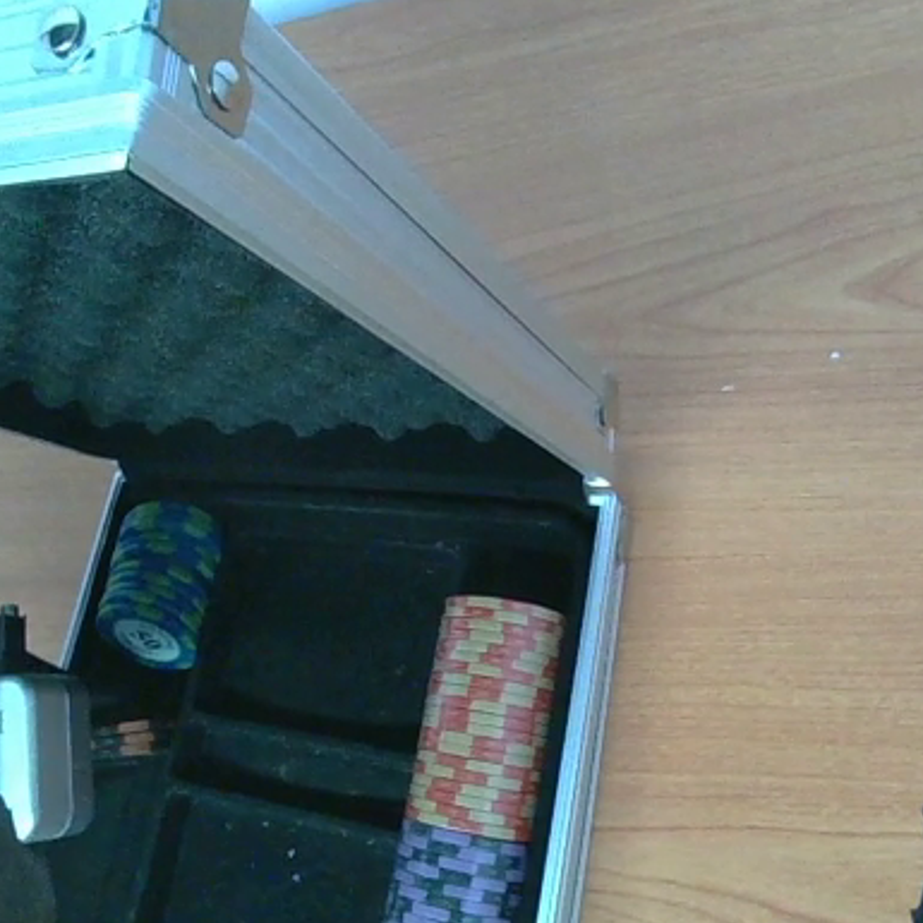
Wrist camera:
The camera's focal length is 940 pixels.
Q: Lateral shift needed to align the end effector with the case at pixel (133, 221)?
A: left by 6.4 centimetres
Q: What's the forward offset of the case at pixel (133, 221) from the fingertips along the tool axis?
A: 10.4 centimetres
